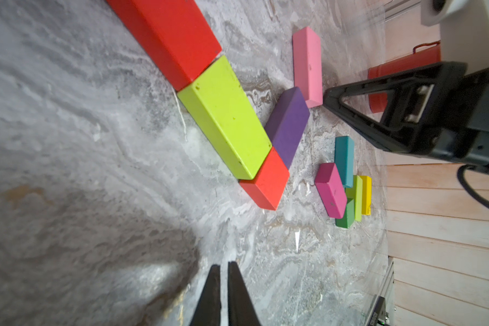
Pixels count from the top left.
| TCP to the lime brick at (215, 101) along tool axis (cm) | 3.2 |
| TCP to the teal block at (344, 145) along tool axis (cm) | 15.6 |
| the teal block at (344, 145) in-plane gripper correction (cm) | right by 15.2; up by 0.6 |
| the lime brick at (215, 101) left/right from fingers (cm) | left by 0.4 |
